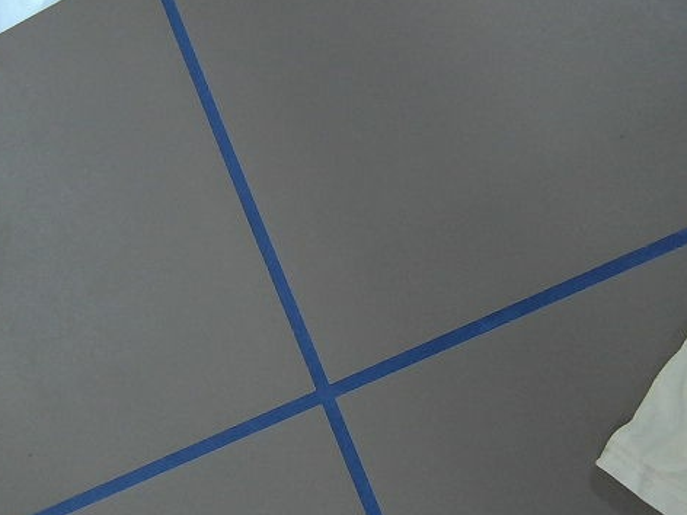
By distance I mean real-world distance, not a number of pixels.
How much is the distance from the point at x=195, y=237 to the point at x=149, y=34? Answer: 7.1 in
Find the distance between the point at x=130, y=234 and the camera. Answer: 20.6 in
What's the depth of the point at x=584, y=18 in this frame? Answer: 19.6 in
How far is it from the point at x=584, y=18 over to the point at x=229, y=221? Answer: 11.6 in
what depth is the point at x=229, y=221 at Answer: 20.1 in
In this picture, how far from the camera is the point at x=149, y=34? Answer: 22.2 in
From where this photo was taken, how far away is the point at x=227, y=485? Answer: 18.3 in
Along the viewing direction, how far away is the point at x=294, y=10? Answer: 21.3 in
